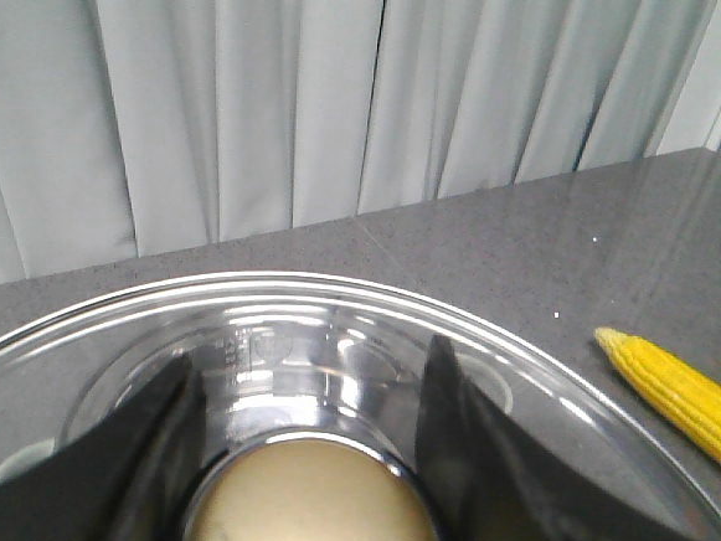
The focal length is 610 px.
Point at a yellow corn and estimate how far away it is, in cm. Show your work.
Position in the image: (675, 390)
Edge pixels: (651, 403), (685, 364)
Apparent span = sqrt((685 - 651)**2 + (403 - 364)**2) = 52 px
True span ~ 4.5 cm
Depth = focal length * true span / apparent span = 610 * 4.5 / 52 = 52.8 cm
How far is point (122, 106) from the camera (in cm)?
57.8
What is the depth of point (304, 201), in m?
0.76
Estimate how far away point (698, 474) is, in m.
0.49
